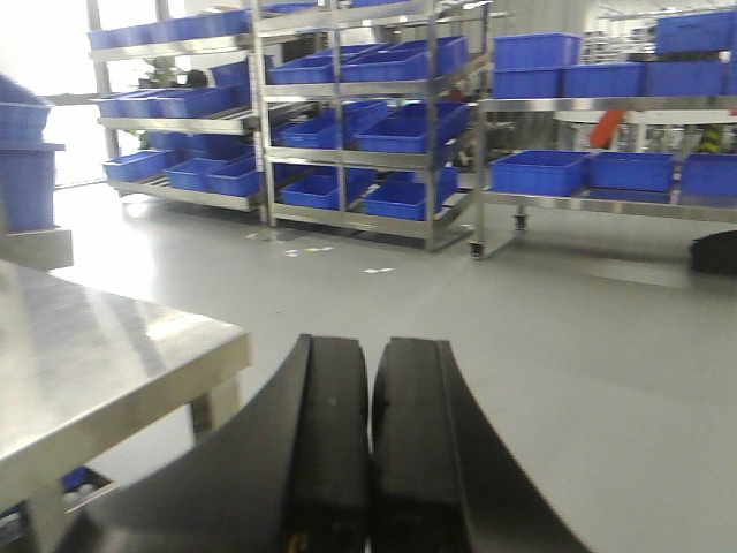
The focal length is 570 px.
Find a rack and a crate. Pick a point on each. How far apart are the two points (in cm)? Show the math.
Rack: pixel (720, 210), depth ≈ 236.1 cm
Crate: pixel (548, 51), depth ≈ 256.1 cm
Gap in the image plane ≈ 96.3 cm
Depth gap = 256.1 − 236.1 = 20.0 cm
Total distance = √(gap in the image plane² + depth gap²) = √(96.3² + 20.0²) = 98.4 cm
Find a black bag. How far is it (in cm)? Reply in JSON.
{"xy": [712, 252], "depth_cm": 261.6}
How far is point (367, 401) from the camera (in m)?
0.101
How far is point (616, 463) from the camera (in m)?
1.448
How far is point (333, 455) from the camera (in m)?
0.084
